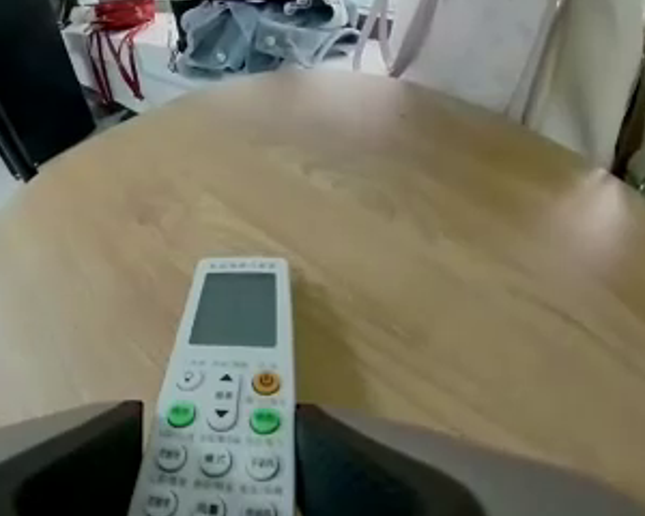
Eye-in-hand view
Estimate how far from the lens pixel (5, 308) is. Round it.
Answer:
about 5 inches
I'd like the distance from the camera to pixel (201, 80). Round it.
Answer:
about 22 inches
Between pixel (138, 499) and pixel (87, 342), which is further from where the shot was taken?
Answer:
pixel (87, 342)
please estimate depth for pixel (448, 252)
Round it.
Answer:
about 8 inches
distance from pixel (201, 80) to pixel (448, 252)? Round it.
Answer:
about 24 inches
Say the depth of pixel (325, 394). Round it.
Answer:
about 5 inches
